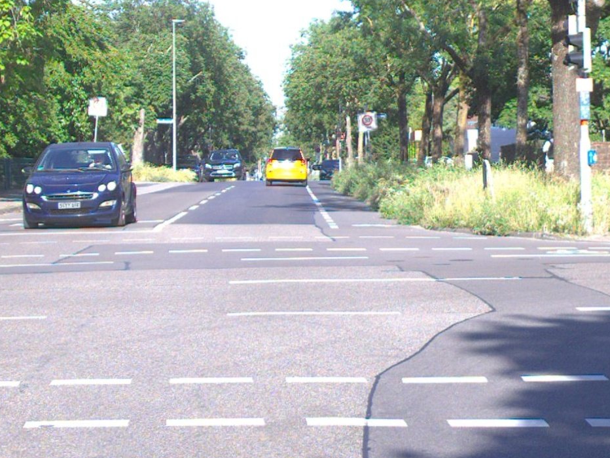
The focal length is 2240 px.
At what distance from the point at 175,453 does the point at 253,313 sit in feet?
28.1

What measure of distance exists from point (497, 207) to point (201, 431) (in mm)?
24268

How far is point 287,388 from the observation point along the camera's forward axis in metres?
13.1

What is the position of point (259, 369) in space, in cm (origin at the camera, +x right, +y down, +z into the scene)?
(-28, 86, 1396)

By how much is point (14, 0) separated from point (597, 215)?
23.5 metres

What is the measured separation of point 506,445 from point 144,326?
7150mm

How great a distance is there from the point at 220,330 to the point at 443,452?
6370 mm

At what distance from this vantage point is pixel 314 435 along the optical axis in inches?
442

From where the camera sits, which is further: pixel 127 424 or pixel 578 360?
pixel 578 360

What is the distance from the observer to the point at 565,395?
12.9m

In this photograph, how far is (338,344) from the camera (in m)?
15.7

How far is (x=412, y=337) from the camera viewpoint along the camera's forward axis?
16176 mm

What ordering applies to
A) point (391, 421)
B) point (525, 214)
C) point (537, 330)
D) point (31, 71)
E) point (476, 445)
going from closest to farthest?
point (476, 445), point (391, 421), point (537, 330), point (525, 214), point (31, 71)

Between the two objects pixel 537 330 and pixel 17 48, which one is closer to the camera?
pixel 537 330

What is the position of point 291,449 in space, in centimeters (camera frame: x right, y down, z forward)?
(-6, 104, 1067)

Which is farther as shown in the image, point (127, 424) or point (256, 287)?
point (256, 287)

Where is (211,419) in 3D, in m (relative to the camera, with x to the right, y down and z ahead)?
(-0.49, 0.99, 11.77)

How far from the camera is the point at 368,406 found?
40.2 ft

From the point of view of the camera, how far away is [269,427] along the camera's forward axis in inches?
448

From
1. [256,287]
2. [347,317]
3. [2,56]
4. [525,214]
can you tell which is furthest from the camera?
[2,56]

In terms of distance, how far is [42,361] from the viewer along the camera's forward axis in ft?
48.9

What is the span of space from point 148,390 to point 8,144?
65979 millimetres

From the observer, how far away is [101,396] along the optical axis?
12737 mm
